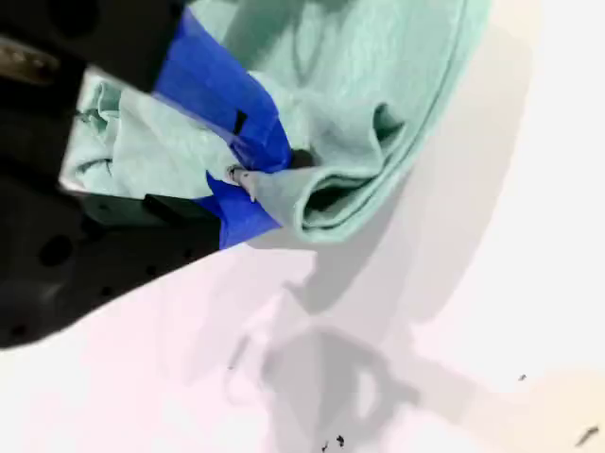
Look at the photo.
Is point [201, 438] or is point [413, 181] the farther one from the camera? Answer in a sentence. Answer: Of point [201, 438] and point [413, 181], the one with the larger depth is point [201, 438].
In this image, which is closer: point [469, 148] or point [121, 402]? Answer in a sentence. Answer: Between point [469, 148] and point [121, 402], the lens is nearest to point [469, 148].
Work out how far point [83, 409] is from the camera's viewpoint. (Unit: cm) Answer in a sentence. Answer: Point [83, 409] is at a depth of 24.5 cm.
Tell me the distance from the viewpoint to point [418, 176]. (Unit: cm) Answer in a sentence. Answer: The camera is separated from point [418, 176] by 15.3 cm.
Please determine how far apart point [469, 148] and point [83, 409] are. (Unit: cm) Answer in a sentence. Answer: A straight line from point [469, 148] to point [83, 409] would be 27.9 cm long.
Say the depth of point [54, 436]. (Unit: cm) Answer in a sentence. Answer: Measured from the camera, point [54, 436] is 25.8 cm away.
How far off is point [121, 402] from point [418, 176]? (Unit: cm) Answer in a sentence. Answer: Point [418, 176] and point [121, 402] sit about 21.8 cm from each other.
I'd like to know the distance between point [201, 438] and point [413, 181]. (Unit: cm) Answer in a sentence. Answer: The direct distance between point [201, 438] and point [413, 181] works out to 16.9 cm.
